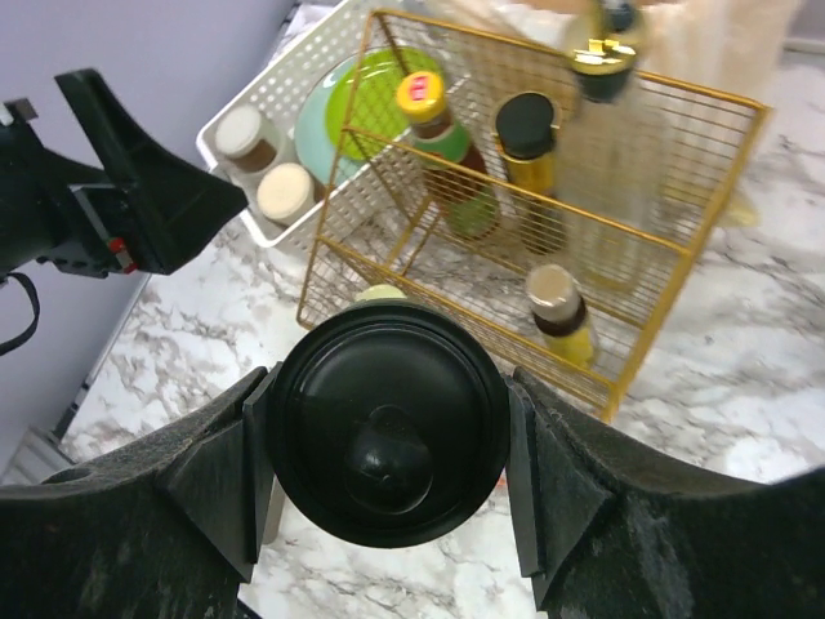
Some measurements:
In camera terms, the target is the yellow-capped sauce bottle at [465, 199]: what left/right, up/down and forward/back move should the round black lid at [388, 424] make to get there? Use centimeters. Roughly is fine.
Right 5 cm, up 12 cm, forward 30 cm
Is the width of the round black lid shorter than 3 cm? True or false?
False
